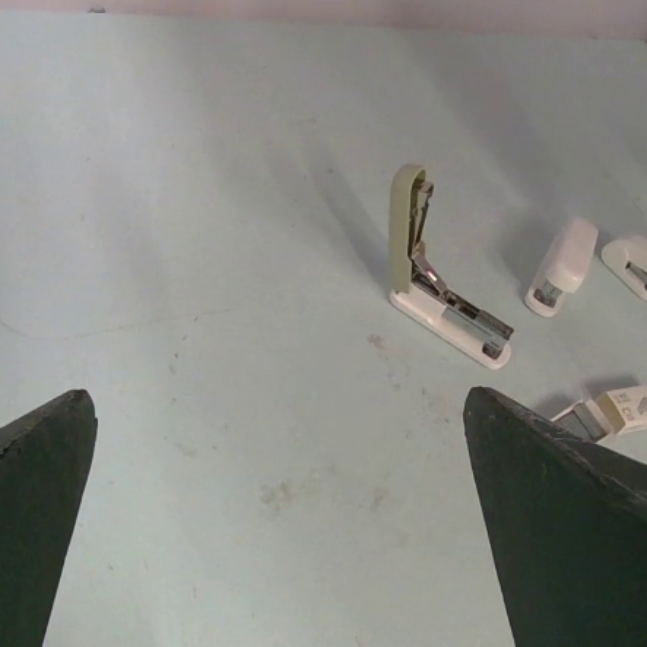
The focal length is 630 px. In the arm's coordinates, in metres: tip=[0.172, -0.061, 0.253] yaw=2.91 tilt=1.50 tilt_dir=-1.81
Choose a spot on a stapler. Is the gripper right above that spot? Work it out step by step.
Stapler: pixel (428, 301)
Spot straight below the gripper: (195, 608)
Gap right in the picture ~ 0.160 m
Gap up in the picture ~ 0.224 m
Picture right, in the arm's axes = (cos(yaw), sin(yaw)) = (cos(2.91), sin(2.91)) = (-0.973, 0.230)
Picture up, in the arm's axes = (-sin(yaw), cos(yaw)) = (-0.230, -0.973)
Move = gap right * picture right + gap up * picture up = 0.160 * (-0.973, 0.230) + 0.224 * (-0.230, -0.973) = (-0.207, -0.181) m
New position = tip + move = (0.172, -0.061) + (-0.207, -0.181) = (-0.035, -0.242) m
Distance to move = sqrt((-0.207)**2 + (-0.181)**2) = 0.275 m
Lined up (within 0.02 m)? 0.275 >= 0.02, so no
